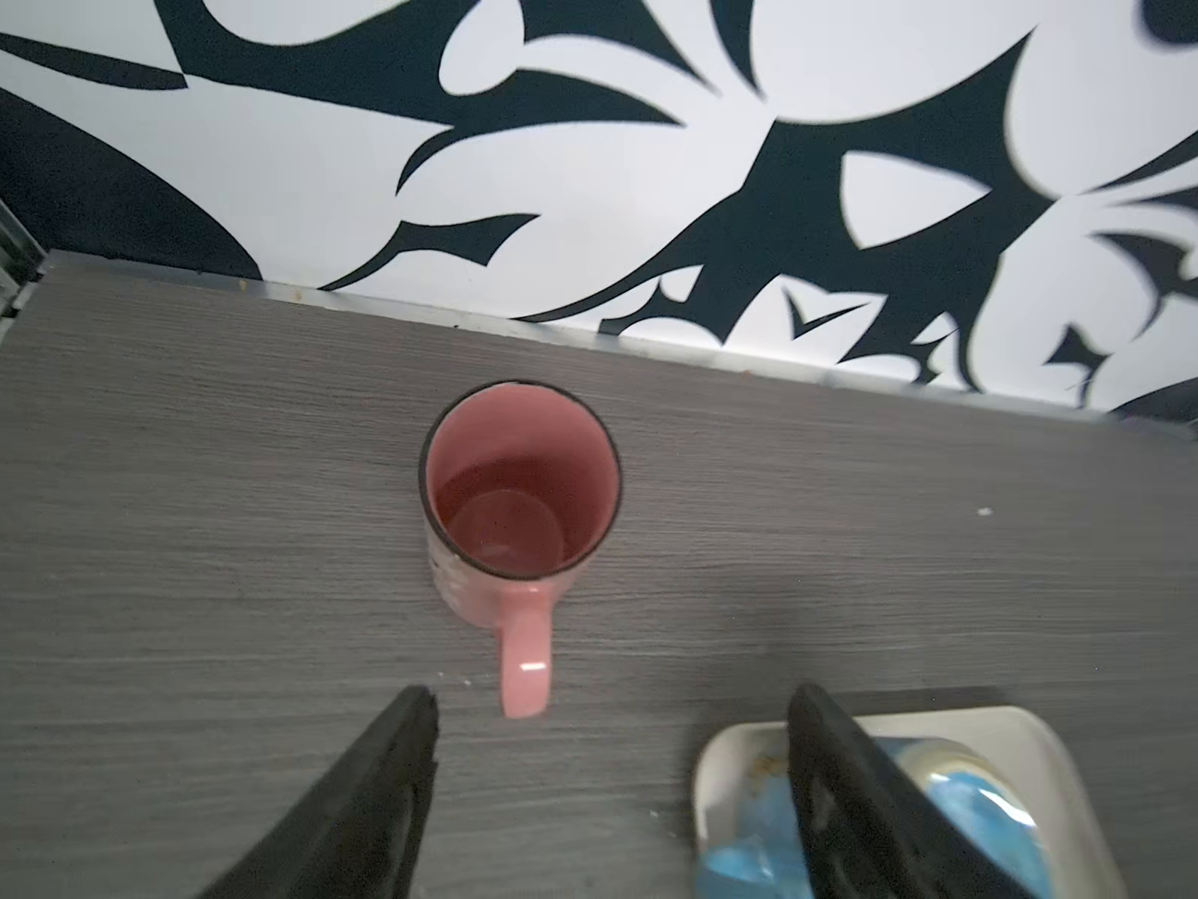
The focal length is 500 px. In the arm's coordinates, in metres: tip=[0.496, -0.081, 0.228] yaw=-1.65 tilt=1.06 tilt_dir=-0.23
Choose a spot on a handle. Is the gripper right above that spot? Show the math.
Handle: at (525, 613)
Going straight down, the gripper lands at: (501, 761)
Offset right in the picture: about -0.004 m
Offset up in the picture: about 0.044 m
Picture right, in the arm's axes = (cos(yaw), sin(yaw)) = (cos(-1.65), sin(-1.65)) = (-0.079, -0.997)
Picture up, in the arm's axes = (-sin(yaw), cos(yaw)) = (0.997, -0.079)
Move = offset right * picture right + offset up * picture up = -0.004 * (-0.079, -0.997) + 0.044 * (0.997, -0.079) = (0.044, 0.001) m
Goal = tip + move = (0.496, -0.081) + (0.044, 0.001) = (0.540, -0.080) m
Length of the move = sqrt(0.044^2 + 0.001^2) = 0.044 m
Lined up (within 0.02 m)? 0.044 >= 0.02, so no
